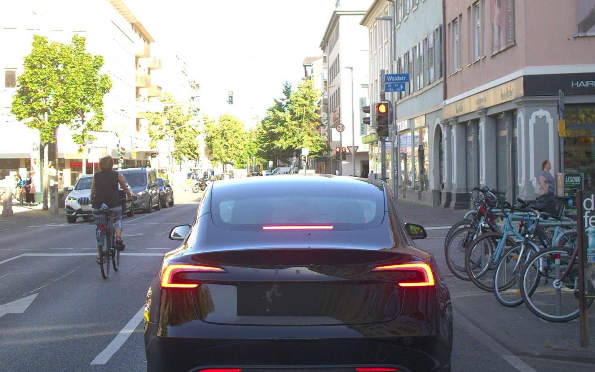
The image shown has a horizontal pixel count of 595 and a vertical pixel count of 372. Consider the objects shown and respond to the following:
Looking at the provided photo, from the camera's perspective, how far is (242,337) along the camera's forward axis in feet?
18.8

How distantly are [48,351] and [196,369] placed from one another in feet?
11.9

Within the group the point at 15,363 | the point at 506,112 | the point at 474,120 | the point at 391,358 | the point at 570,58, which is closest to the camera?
the point at 391,358

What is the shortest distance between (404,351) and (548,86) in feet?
73.6

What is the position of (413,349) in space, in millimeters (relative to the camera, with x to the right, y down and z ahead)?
(635, 889, 5695)

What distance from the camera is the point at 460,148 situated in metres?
38.9

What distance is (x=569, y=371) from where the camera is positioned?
312 inches

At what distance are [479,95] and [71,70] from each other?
1866 centimetres

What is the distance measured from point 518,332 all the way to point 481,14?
26.1m

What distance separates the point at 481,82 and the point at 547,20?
294 inches

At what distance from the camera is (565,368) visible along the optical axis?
8.05 metres

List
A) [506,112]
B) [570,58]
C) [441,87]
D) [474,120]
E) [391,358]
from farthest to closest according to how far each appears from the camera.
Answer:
[441,87] → [474,120] → [506,112] → [570,58] → [391,358]

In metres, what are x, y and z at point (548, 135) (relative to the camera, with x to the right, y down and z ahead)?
(6.44, -1.19, 27.03)

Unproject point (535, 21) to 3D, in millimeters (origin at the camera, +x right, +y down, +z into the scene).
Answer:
(6149, -4105, 27238)

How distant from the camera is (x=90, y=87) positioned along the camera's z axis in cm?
4483

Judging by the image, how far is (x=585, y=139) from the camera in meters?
31.0

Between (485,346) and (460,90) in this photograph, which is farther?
(460,90)

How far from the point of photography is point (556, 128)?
88.6 ft

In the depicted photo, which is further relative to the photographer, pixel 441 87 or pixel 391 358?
pixel 441 87

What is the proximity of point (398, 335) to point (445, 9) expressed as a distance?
37299 millimetres

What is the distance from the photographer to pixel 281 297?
578 centimetres

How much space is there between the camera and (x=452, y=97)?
133ft

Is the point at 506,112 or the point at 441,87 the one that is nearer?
the point at 506,112
